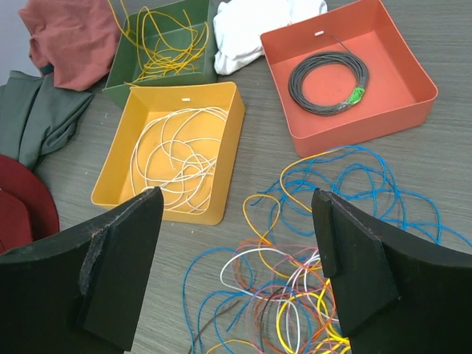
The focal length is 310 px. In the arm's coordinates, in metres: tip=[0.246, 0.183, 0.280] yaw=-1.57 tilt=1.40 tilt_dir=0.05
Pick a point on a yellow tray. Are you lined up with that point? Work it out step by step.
Yellow tray: at (150, 103)
Where the gripper would land, going straight down: (302, 281)
Offset right in the image: about -0.227 m
Offset up in the image: about 0.292 m
Image right, in the arm's axes = (cos(yaw), sin(yaw)) = (cos(-1.57), sin(-1.57)) = (0.001, -1.000)
Image up, in the arm's axes = (-sin(yaw), cos(yaw)) = (1.000, 0.001)
Move = offset right * image right + offset up * image up = -0.227 * (0.001, -1.000) + 0.292 * (1.000, 0.001) = (0.292, 0.227) m
New position = tip + move = (0.246, 0.183) + (0.292, 0.227) = (0.538, 0.410) m
Length of the move = sqrt(0.292^2 + 0.227^2) = 0.370 m
Lined up (within 0.02 m)? 0.370 >= 0.02, so no
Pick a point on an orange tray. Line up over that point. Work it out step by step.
Orange tray: at (401, 93)
Where the gripper would land, going straight down: (302, 281)
Offset right in the image: about 0.161 m
Offset up in the image: about 0.247 m
Image right, in the arm's axes = (cos(yaw), sin(yaw)) = (cos(-1.57), sin(-1.57)) = (0.001, -1.000)
Image up, in the arm's axes = (-sin(yaw), cos(yaw)) = (1.000, 0.001)
Move = offset right * image right + offset up * image up = 0.161 * (0.001, -1.000) + 0.247 * (1.000, 0.001) = (0.247, -0.161) m
New position = tip + move = (0.246, 0.183) + (0.247, -0.161) = (0.493, 0.022) m
Length of the move = sqrt(0.247^2 + (-0.161)^2) = 0.295 m
Lined up to begin with (within 0.02 m)? 0.295 >= 0.02, so no
